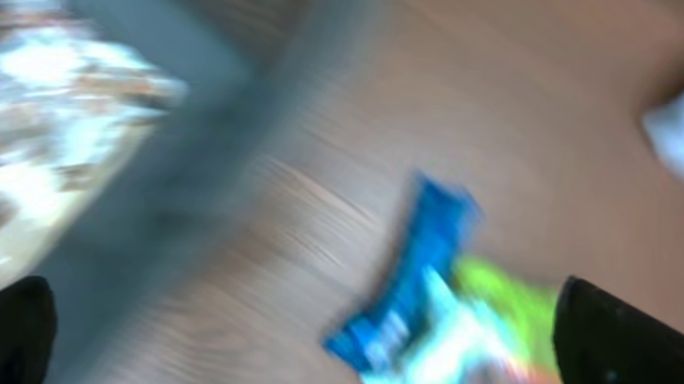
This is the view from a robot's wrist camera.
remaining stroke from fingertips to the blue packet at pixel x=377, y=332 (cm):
24.5
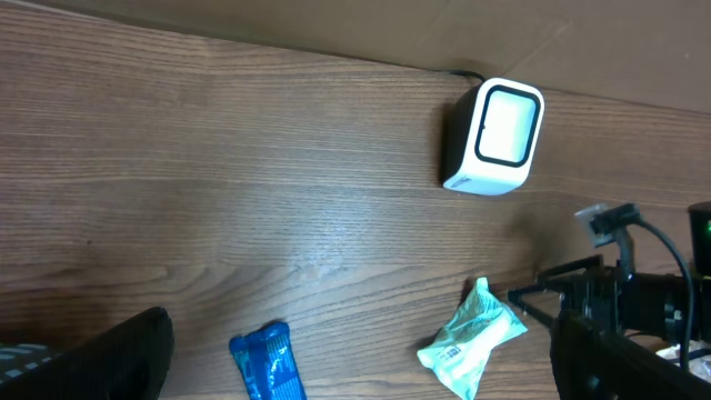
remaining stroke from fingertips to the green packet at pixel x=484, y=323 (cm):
23.4
